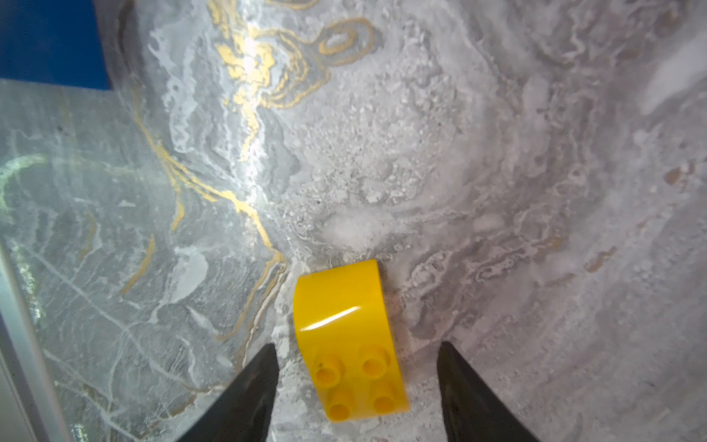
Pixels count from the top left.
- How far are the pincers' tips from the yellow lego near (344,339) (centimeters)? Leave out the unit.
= 1.6
